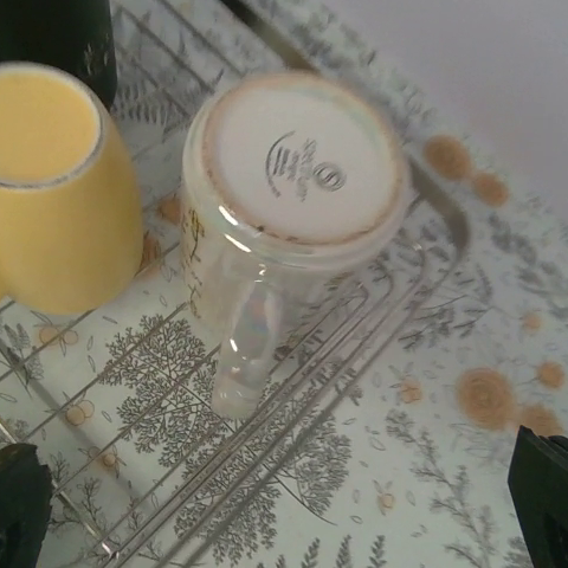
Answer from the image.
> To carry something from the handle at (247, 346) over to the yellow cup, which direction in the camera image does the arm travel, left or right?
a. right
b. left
b
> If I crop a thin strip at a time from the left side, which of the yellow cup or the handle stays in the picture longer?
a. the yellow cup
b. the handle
b
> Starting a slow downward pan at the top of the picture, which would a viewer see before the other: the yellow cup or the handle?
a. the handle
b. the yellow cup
b
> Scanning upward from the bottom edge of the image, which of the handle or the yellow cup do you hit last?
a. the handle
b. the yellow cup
b
